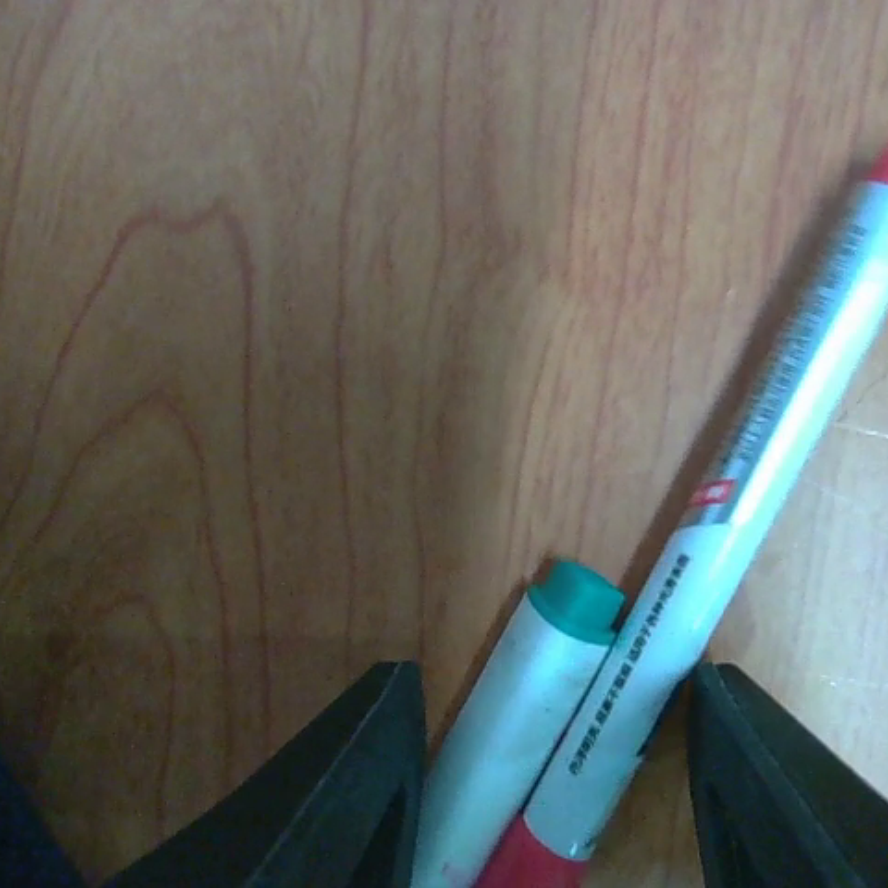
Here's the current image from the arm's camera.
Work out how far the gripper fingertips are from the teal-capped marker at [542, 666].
0.008 meters from the fingertips.
